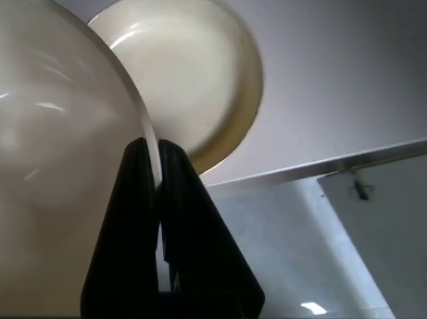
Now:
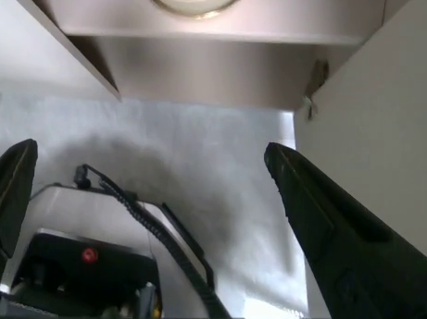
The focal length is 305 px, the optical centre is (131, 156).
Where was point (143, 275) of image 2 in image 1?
out of view
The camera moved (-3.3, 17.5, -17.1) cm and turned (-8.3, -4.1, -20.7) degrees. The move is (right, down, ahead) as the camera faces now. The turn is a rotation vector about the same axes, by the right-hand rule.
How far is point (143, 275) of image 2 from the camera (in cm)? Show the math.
Match in image 1: out of view, so can't triangulate
Depth by eye: about 53.8 cm
